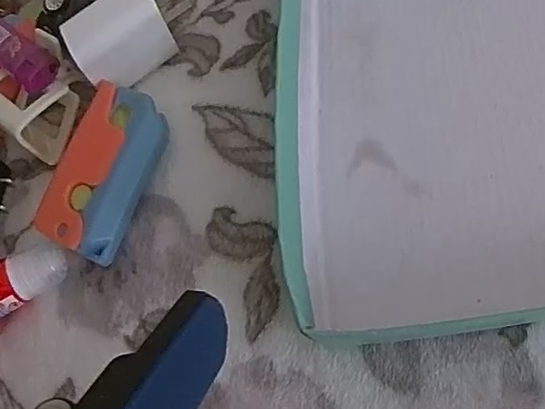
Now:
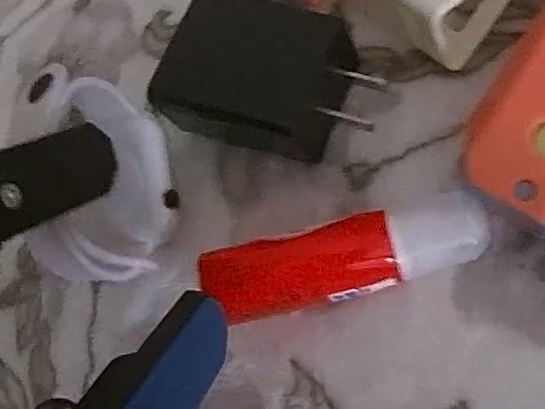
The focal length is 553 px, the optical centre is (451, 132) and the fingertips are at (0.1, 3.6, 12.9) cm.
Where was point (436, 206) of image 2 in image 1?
[33, 252]
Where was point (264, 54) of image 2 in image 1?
out of view
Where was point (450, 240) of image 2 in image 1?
[43, 272]
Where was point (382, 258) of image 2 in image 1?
[6, 289]
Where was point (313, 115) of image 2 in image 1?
out of view
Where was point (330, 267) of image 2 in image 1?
out of view
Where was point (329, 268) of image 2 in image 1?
out of view
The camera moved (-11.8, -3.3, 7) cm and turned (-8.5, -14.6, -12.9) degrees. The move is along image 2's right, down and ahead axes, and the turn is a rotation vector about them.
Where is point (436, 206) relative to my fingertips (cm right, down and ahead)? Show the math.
Match in image 1: (33, 252)
Lens distortion: too large to triangulate
Depth by eye ≈ 13.8 cm
Right of the camera = (x − centre x) × depth ÷ focal length = (436 − 451) × 13.8 ÷ 553 = -0.4 cm
Down from the camera = (y − centre y) × depth ÷ focal length = (206 − 132) × 13.8 ÷ 553 = 1.8 cm
From the fingertips = (right, down, depth) − fingertips = (-0.4, 1.8, 13.8) − (0.1, 3.6, 12.9) = (-0.5, -1.8, 0.9) cm
Between the fingers? maybe
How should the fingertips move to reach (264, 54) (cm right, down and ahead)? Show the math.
Match in image 1: out of view, so can't triangulate
Depth by eye ≈ 14.6 cm
Right of the camera ≈ -5.2 cm
Down from the camera ≈ -2.2 cm
From the fingertips = (right, down, depth) − fingertips = (-5.2, -2.2, 14.6) − (0.1, 3.6, 12.9) = (-5.3, -5.8, 1.7) cm
Between the fingers? no
